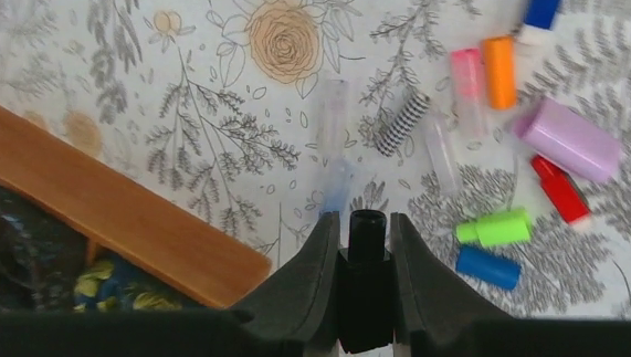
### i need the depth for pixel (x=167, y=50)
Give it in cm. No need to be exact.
27 centimetres.

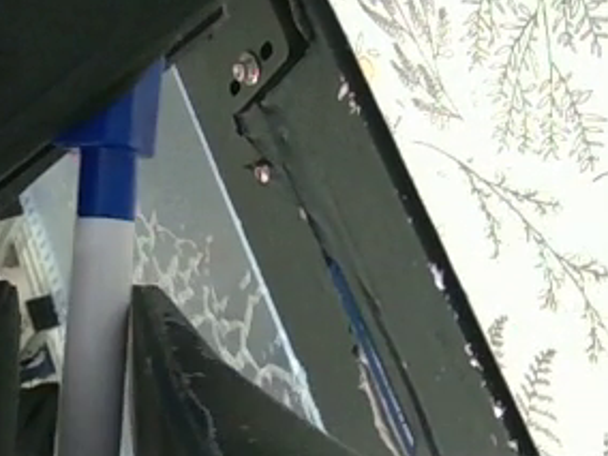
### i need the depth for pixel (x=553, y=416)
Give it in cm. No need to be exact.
33 centimetres.

